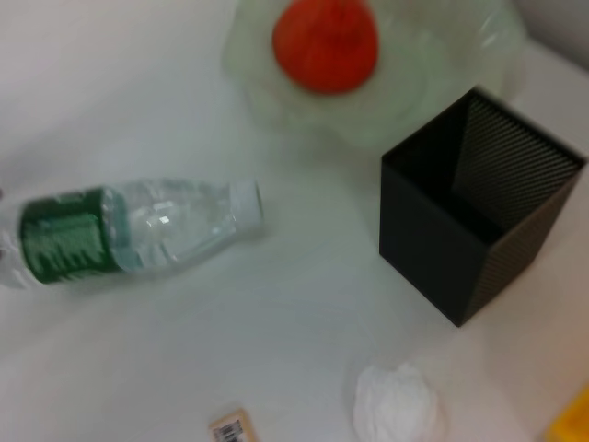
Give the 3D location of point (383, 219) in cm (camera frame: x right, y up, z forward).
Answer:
(5.1, 0.2, 34.3)

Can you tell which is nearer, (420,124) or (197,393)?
(197,393)

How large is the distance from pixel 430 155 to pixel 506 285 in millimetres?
101

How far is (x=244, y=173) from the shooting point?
1.440 feet

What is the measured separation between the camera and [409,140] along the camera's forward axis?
1.011ft

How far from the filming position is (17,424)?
0.354 meters

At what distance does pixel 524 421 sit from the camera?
0.323 m

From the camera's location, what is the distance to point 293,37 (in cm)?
43.1

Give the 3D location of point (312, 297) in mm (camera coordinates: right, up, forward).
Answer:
(8, -51, 376)

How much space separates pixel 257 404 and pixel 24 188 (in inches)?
10.54

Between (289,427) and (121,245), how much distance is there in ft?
0.524

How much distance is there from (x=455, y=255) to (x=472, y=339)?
8.0 cm

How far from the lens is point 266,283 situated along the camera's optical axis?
1.265 ft

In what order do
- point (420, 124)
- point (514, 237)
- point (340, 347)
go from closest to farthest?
1. point (514, 237)
2. point (340, 347)
3. point (420, 124)

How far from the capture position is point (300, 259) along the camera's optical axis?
0.392 meters

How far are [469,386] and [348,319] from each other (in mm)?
83

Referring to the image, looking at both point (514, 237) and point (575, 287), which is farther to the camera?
point (575, 287)

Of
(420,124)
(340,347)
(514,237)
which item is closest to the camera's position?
(514,237)

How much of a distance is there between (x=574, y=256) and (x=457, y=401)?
127 mm

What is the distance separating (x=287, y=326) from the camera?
36.7 centimetres

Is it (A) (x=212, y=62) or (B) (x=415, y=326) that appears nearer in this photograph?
(B) (x=415, y=326)

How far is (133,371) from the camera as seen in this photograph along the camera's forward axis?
14.29 inches

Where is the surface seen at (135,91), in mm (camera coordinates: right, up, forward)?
(-148, 118, 505)
